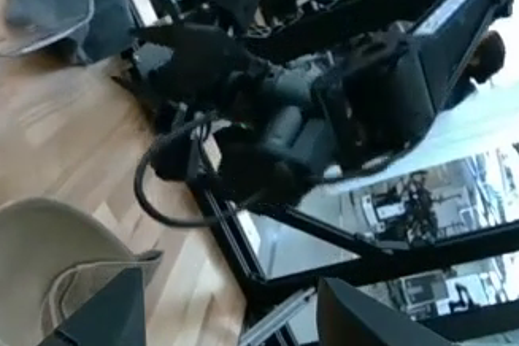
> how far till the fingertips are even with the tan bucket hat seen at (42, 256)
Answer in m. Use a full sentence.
The axial distance from the jaws to the tan bucket hat seen at (42, 256) is 0.287 m.
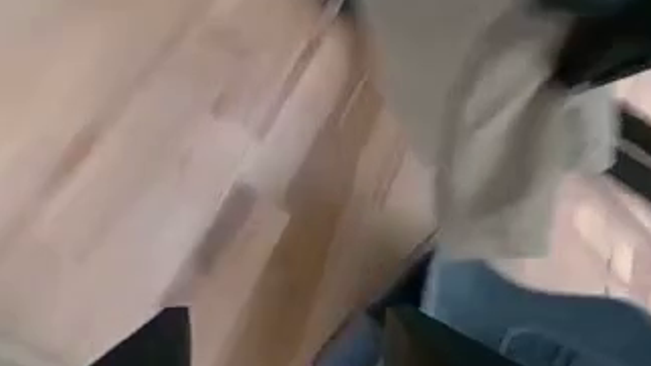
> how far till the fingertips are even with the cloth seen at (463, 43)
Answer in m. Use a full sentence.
The axial distance from the jaws to the cloth seen at (463, 43) is 0.206 m.
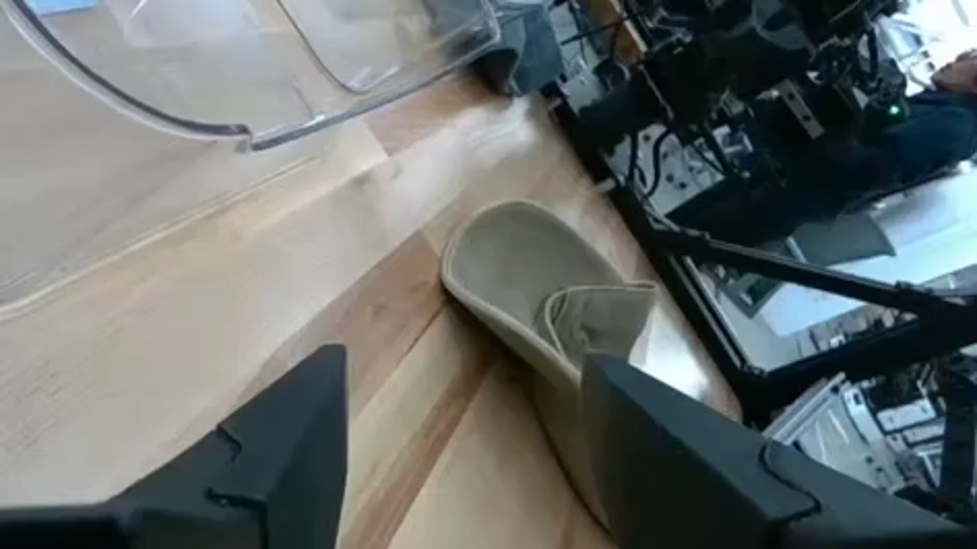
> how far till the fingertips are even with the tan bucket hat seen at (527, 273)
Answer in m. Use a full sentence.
The axial distance from the jaws to the tan bucket hat seen at (527, 273) is 0.323 m.
